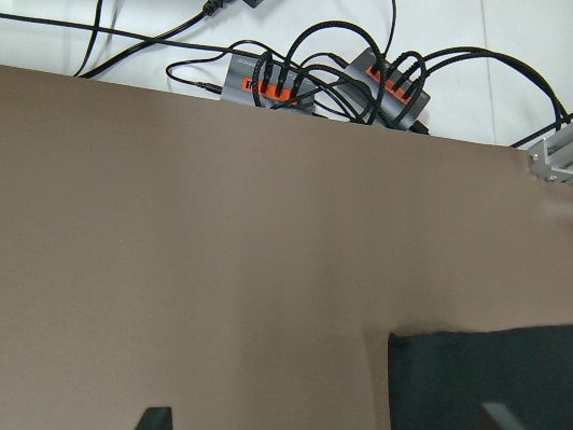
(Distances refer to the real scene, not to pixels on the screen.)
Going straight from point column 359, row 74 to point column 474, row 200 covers 7 inches.
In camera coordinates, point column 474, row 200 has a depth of 19 inches.
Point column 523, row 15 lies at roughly 27 inches from the camera.
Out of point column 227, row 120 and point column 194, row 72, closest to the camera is point column 227, row 120.
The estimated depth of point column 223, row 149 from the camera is 17 inches.
